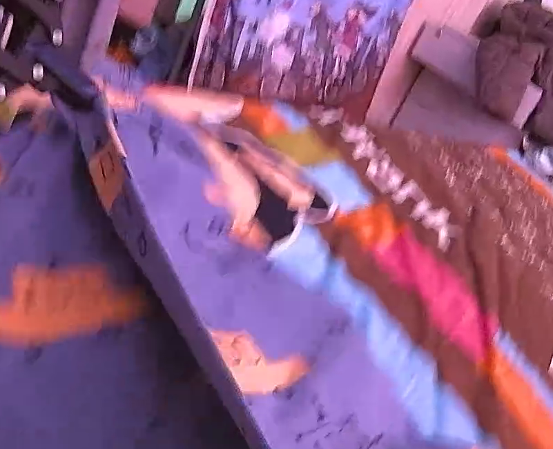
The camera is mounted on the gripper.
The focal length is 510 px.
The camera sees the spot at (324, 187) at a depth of 0.531 m.
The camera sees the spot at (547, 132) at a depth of 1.297 m.
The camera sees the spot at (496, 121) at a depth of 1.378 m.
